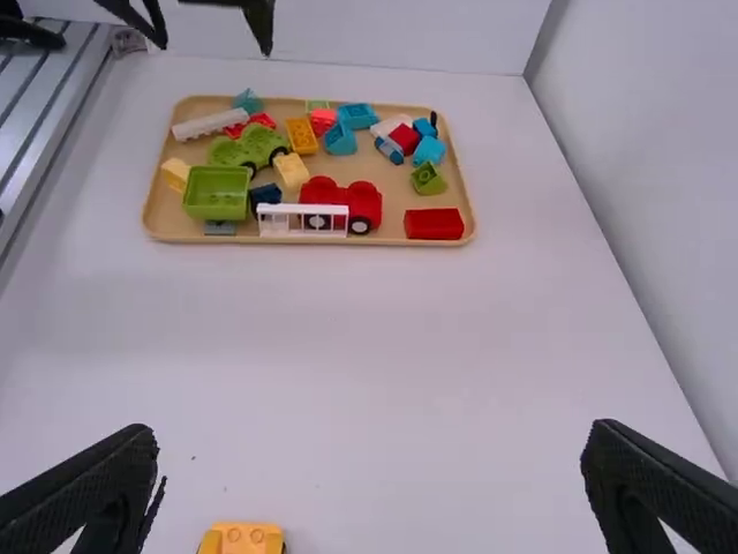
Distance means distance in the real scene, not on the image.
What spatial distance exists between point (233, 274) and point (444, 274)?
22.9 centimetres

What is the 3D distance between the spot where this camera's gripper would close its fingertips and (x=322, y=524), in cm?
29.6

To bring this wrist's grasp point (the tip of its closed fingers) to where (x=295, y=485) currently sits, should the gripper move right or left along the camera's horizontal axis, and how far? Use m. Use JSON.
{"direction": "left", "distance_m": 0.061}

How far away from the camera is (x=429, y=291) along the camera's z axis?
0.491m

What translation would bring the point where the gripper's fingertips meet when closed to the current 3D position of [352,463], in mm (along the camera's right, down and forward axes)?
(-16, 116, 281)

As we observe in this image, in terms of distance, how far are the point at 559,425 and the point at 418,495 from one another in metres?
0.152

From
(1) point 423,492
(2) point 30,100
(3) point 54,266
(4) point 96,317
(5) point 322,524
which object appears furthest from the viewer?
(2) point 30,100

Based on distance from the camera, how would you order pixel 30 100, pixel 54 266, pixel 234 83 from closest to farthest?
1. pixel 54 266
2. pixel 30 100
3. pixel 234 83

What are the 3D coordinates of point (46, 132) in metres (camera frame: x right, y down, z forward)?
(-0.373, -0.173, 0.515)

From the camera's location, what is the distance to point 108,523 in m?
0.082

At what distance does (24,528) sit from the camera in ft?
0.199

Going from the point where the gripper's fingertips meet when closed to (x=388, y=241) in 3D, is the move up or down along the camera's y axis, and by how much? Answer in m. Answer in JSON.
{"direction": "up", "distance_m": 0.081}

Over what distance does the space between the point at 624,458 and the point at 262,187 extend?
1.559ft

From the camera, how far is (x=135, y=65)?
26.61 inches

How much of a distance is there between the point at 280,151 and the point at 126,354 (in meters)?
0.297

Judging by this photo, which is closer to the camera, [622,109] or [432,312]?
[432,312]

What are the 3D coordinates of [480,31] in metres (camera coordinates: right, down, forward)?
(0.177, -0.404, 0.723)

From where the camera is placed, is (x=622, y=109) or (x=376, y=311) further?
(x=622, y=109)

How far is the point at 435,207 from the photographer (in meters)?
0.565

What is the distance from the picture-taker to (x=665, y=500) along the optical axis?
0.070 m

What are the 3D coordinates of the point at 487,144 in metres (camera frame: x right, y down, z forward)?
(0.171, -0.202, 0.662)

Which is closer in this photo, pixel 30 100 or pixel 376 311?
pixel 376 311

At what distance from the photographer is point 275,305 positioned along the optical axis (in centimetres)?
45.7

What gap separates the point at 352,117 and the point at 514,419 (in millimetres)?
436

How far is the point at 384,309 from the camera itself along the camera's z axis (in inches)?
18.49

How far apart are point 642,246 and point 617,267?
0.126 ft

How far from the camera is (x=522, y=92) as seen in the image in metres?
0.762
